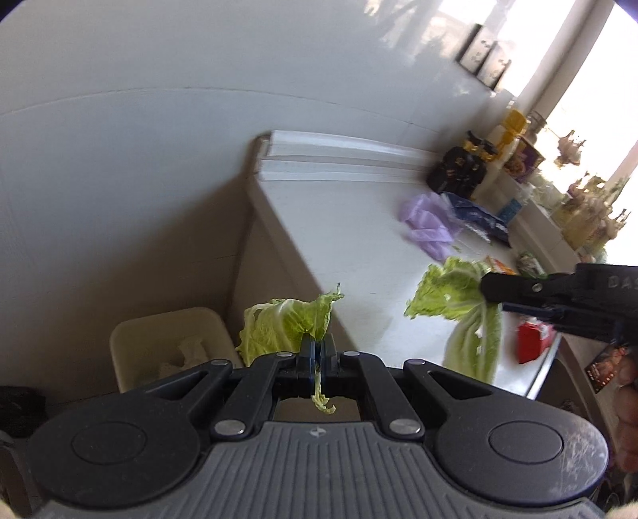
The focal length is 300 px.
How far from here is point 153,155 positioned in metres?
0.277

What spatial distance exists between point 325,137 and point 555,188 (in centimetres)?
59.4

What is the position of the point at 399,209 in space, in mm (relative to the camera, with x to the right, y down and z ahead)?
(132, -91, 448)

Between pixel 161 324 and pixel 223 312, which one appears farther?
pixel 223 312

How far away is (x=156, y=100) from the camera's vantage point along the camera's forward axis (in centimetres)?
23.0

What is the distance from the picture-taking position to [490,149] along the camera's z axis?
0.497 meters

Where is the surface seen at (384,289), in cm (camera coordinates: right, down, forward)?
(7.6, 2.4, 31.6)

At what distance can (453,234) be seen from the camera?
1.544ft

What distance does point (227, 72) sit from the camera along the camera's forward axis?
0.809 feet

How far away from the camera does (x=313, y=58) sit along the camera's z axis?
0.277 metres

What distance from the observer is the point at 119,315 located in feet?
1.446

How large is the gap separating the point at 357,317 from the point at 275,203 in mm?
164

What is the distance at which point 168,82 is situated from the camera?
22.2 centimetres

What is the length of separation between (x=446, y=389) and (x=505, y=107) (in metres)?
0.725

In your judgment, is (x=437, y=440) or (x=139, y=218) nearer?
(x=437, y=440)

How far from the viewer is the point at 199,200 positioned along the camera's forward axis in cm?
36.4

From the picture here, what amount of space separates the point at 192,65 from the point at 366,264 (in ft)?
0.936

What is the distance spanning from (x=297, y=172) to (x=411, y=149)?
0.803 ft

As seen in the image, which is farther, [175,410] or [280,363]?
[280,363]

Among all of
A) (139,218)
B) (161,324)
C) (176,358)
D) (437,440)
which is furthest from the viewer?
(176,358)

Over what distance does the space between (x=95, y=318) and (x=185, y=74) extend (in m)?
0.431

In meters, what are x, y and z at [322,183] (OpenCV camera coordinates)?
(0.009, -0.119, 0.410)

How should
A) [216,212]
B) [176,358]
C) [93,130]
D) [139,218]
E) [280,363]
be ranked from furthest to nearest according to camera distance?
[176,358] > [216,212] > [139,218] > [93,130] > [280,363]
